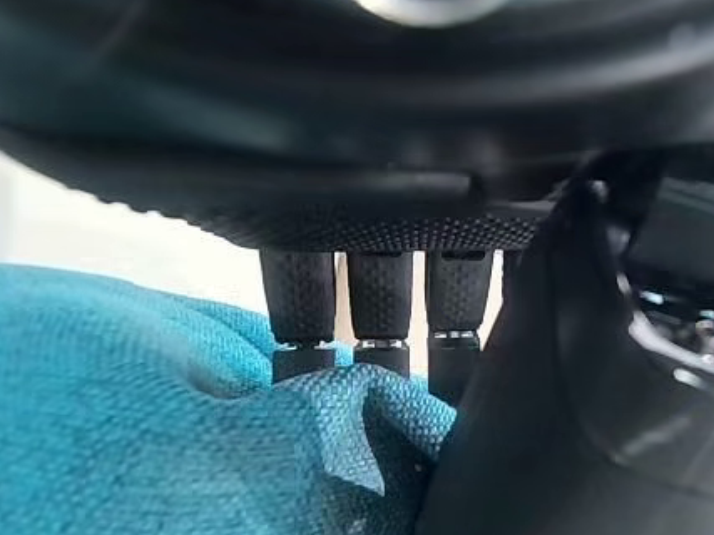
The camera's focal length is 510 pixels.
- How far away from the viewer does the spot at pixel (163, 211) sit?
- about 3.1 inches
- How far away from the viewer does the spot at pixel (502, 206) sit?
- about 2.9 inches
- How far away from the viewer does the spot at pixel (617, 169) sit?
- about 2.5 inches
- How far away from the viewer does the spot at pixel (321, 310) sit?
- about 4.9 inches
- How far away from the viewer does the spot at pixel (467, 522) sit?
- about 3.1 inches
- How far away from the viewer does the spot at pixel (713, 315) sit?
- about 2.4 inches
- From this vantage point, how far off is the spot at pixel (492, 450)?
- about 3.0 inches
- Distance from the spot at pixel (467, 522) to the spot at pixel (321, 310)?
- about 2.4 inches
